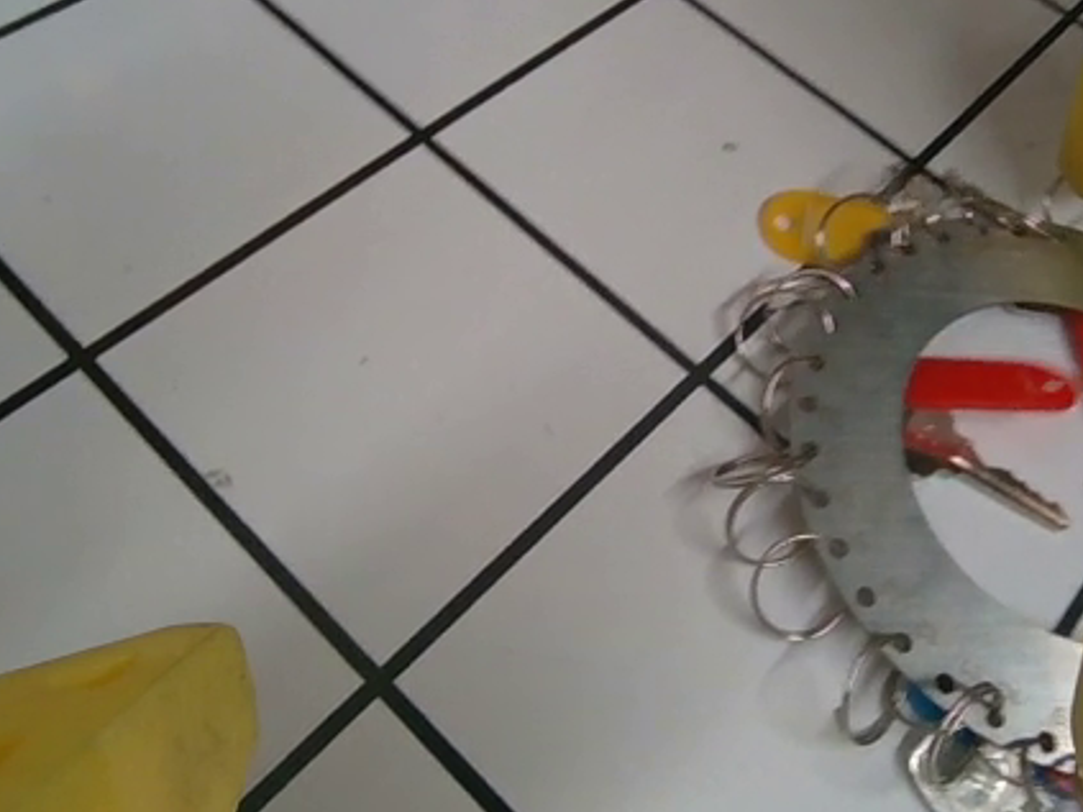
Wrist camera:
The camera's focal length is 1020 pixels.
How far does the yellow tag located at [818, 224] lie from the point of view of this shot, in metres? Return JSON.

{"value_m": 0.277}

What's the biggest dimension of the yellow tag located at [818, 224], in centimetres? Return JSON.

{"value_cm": 3.5}

